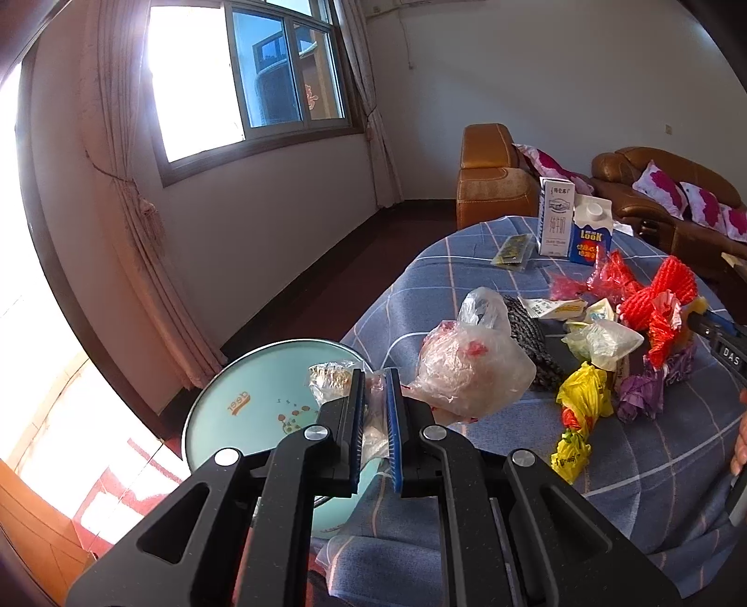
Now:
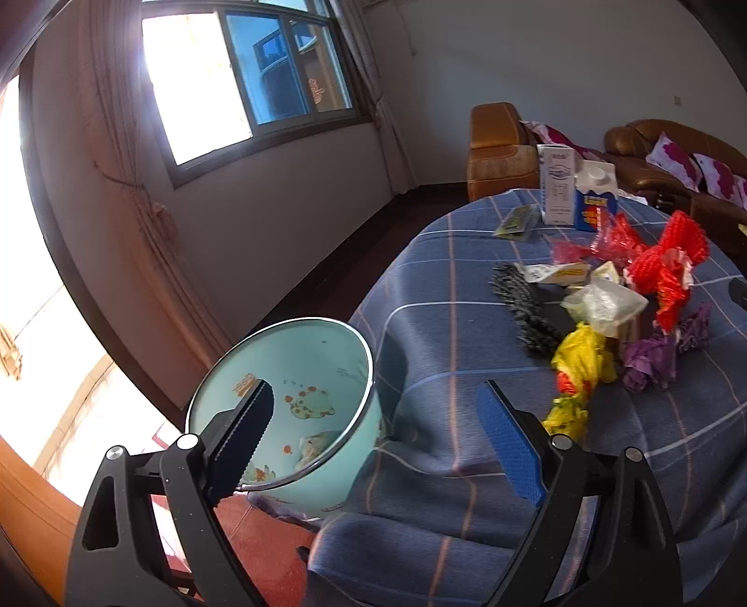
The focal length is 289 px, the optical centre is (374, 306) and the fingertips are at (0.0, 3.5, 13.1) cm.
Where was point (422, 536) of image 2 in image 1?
[434, 556]
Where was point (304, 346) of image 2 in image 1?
[301, 367]
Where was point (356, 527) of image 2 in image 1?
[370, 551]
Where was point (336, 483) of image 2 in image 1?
[337, 506]
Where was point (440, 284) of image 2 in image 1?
[443, 313]
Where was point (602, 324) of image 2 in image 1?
[603, 360]
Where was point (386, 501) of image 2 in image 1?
[393, 524]
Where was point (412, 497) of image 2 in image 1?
[418, 520]
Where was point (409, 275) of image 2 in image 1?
[411, 301]
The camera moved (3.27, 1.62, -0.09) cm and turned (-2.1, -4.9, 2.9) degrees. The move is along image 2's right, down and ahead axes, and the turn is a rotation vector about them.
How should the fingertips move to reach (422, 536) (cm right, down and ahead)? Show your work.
Match in image 1: (434, 556)
Lens distortion: too large to triangulate
Depth ≈ 14.8 cm
Right of the camera ≈ 3.3 cm
Down from the camera ≈ 15.6 cm
From the fingertips = (right, down, depth) − fingertips = (3.3, 15.6, 14.8) − (0.0, 3.5, 13.1) = (3.3, 12.1, 1.7) cm
Would the fingertips close on that exact spot? no
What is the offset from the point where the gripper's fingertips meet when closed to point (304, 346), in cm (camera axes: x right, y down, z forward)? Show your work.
Match in image 1: (301, 367)
Lens distortion: small
Without the rotation = (301, 367) rotated by (2.1, 4.9, -2.9) degrees = (330, 358)
Shift in x = 330 − 304 = 26 px
Pixels from centre = 330 − 374 = -44 px
Depth = (focal length × move right − pixels from centre × move ahead) / shift = (289 × 3.27 − (-44) × (-0.09)) / 26 = (945.03 − 3.96) / 26 = 941.07 / 26 = 36.2 cm
Right of the camera ≈ -8.9 cm
Down from the camera ≈ 5.1 cm
From the fingertips = (right, down, depth) − fingertips = (-8.9, 5.1, 36.2) − (0.0, 3.5, 13.1) = (-8.9, 1.6, 23.1) cm
Would the fingertips close on that exact spot? no
